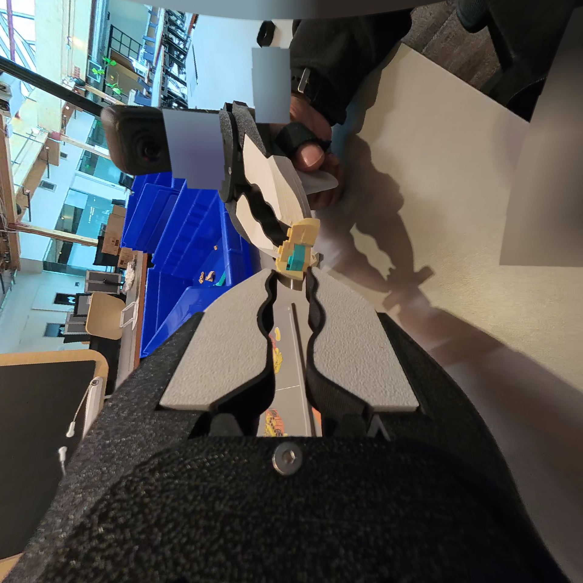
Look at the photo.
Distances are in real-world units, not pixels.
Between point <9, 310> and point <149, 219>, the distance is 6915 mm.
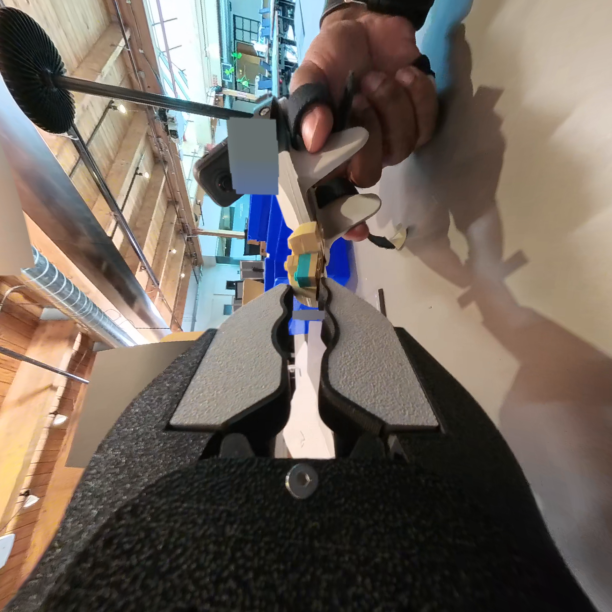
Between point <581, 460> and point <420, 255>, the distance is 146 mm.
